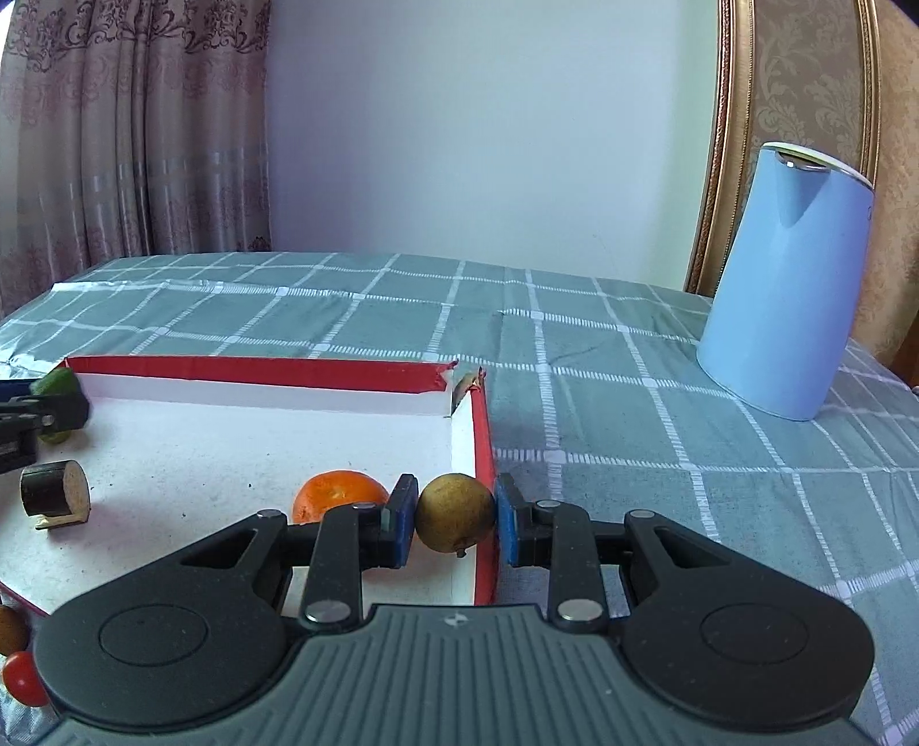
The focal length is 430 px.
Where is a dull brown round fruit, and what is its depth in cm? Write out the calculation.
Pixel: (454, 514)
Endpoints: (426, 486), (479, 540)
Size in the image = sqrt((479 - 426)^2 + (540 - 486)^2) = 76 px
True size ≈ 2.3 cm
Depth = focal length * true size / size in the image = 430 * 2.3 / 76 = 13.0 cm
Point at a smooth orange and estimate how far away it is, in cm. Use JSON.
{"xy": [327, 490], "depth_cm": 16.7}
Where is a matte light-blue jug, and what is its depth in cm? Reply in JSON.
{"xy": [783, 306], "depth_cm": 27.6}
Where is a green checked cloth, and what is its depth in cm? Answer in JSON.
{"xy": [607, 418], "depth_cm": 28.2}
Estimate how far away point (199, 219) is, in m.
1.028
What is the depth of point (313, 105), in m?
0.994
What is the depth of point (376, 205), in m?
1.091
